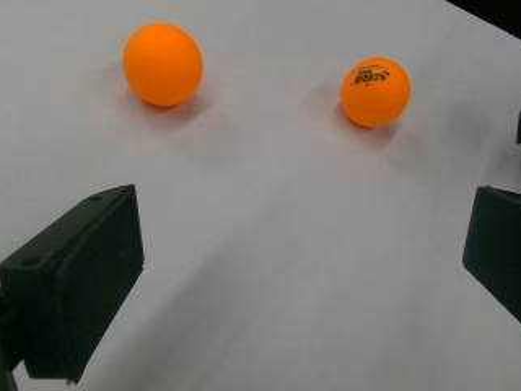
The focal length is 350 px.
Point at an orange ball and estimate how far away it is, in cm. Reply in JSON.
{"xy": [160, 61], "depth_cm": 16.8}
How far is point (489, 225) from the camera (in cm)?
8.9
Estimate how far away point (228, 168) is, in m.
0.18
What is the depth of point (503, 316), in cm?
17.1
